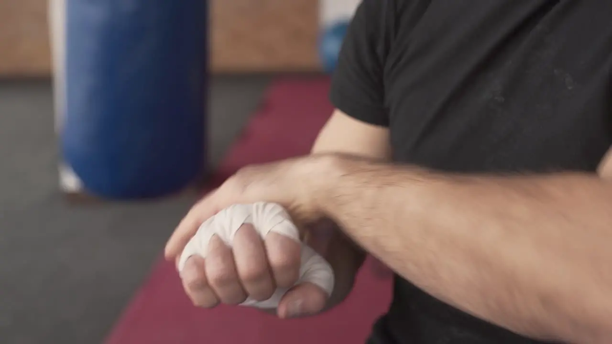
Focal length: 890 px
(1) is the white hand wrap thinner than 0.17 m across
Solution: Yep.
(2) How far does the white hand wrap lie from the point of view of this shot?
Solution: 0.632 m.
